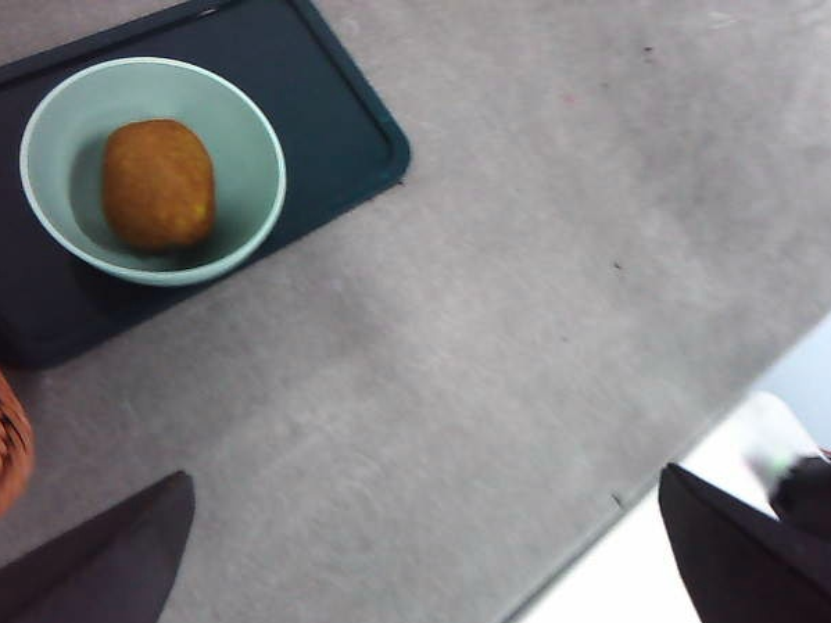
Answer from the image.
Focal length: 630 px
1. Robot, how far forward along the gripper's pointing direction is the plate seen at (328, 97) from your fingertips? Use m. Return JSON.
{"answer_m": 0.345}
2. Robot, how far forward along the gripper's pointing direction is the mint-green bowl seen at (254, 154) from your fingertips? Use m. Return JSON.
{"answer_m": 0.260}
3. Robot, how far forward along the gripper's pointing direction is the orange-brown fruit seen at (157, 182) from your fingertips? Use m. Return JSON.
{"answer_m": 0.225}
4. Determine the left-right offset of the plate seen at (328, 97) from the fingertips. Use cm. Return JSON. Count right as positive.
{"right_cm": -6.8}
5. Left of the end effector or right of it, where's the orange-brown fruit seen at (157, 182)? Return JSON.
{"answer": "left"}
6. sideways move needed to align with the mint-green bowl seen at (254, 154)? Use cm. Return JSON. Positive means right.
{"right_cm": -9.8}
